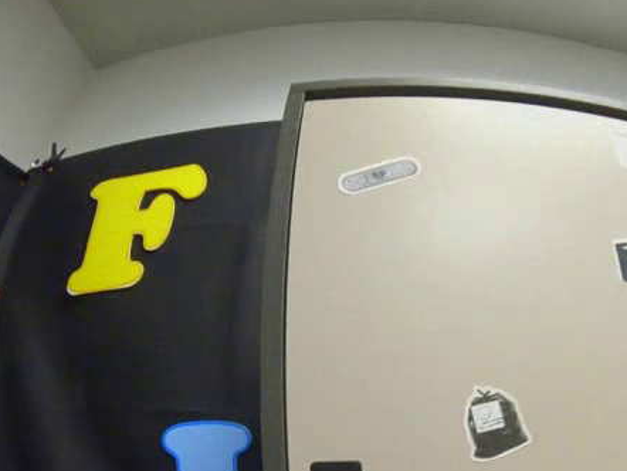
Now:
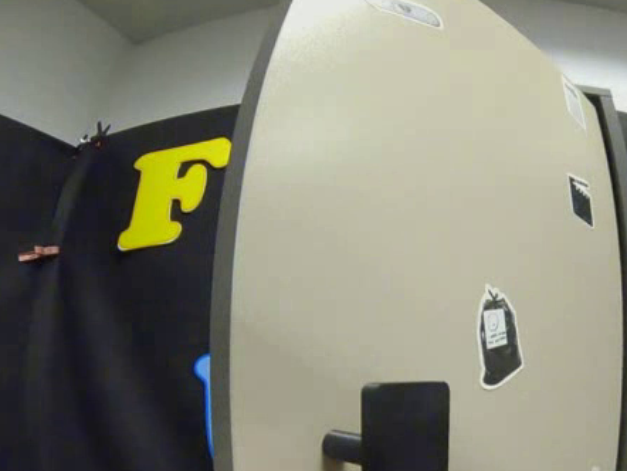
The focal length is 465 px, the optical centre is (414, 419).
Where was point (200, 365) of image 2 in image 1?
[172, 435]
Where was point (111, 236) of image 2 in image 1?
[60, 277]
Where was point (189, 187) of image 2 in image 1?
[153, 221]
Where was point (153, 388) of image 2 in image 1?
[110, 461]
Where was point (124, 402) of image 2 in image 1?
out of view
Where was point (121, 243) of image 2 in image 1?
[71, 286]
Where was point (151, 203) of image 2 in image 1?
[108, 239]
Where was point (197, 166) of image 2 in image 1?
[164, 197]
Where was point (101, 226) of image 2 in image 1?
[49, 264]
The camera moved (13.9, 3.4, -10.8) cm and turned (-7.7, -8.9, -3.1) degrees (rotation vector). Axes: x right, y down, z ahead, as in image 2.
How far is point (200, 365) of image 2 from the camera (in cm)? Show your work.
Same point in image 1: (172, 435)
Lens distortion: too large to triangulate
Depth ≈ 88.3 cm
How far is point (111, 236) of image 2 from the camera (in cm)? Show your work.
Same point in image 1: (60, 277)
Lens distortion: too large to triangulate
Depth ≈ 85.1 cm
